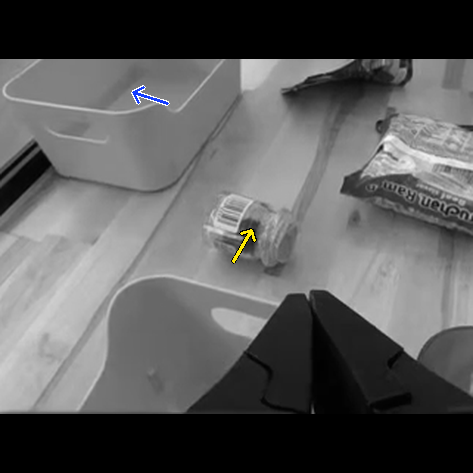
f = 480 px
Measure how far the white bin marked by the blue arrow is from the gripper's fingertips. 0.445 metres
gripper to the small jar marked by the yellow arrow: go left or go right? left
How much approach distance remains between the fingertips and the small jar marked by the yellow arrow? 0.196 metres
